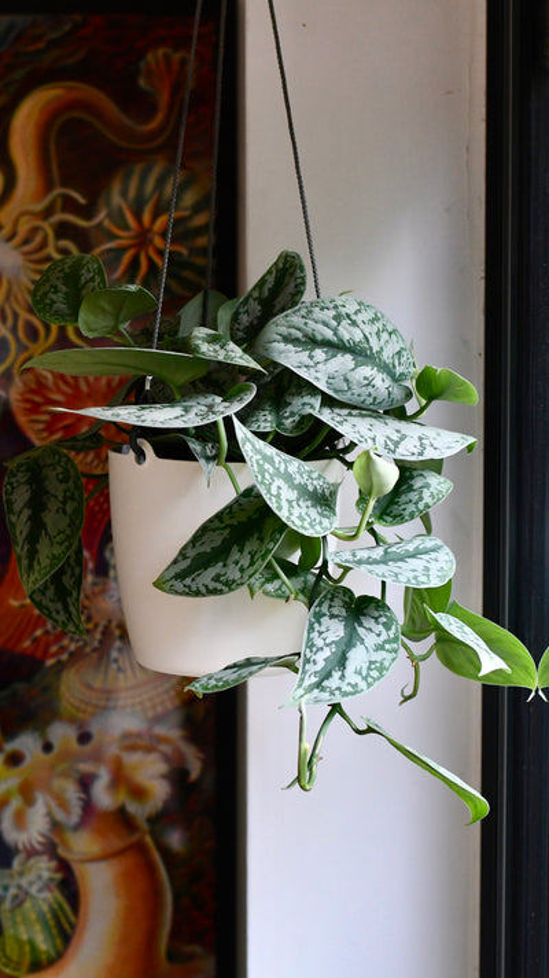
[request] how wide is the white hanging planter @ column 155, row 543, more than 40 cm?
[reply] no
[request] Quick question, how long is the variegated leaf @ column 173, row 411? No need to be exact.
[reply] approx. 13 cm
